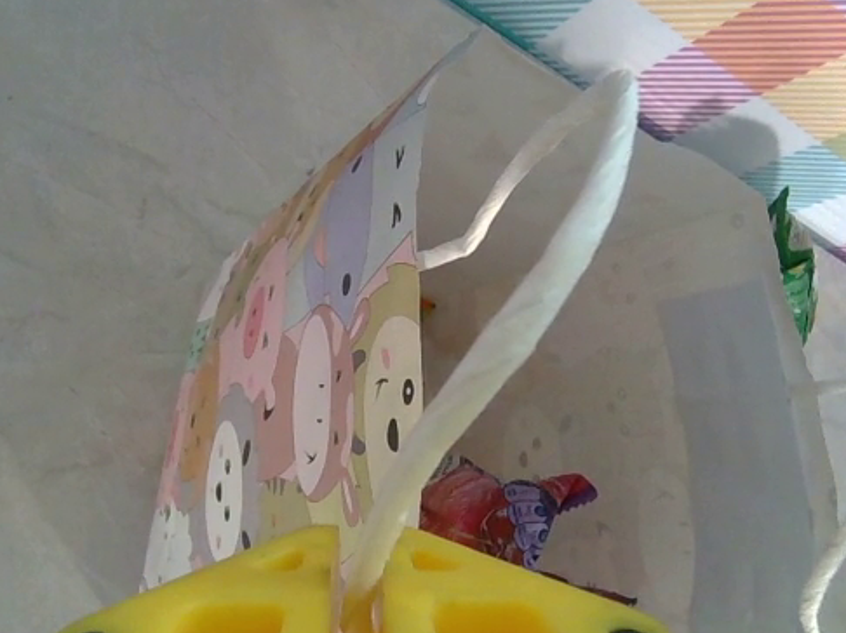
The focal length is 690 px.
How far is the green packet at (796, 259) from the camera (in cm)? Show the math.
Physical size ≈ 12.5 cm
Opposite edges: (782, 190), (810, 327)
Apparent size = sqrt((810 - 782)^2 + (327 - 190)^2) = 140 px
Depth = focal length * physical size / apparent size = 690 * 12.5 / 140 = 61.6 cm
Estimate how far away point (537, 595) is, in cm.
6.9
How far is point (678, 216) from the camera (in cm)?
23.6
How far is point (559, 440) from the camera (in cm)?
30.0
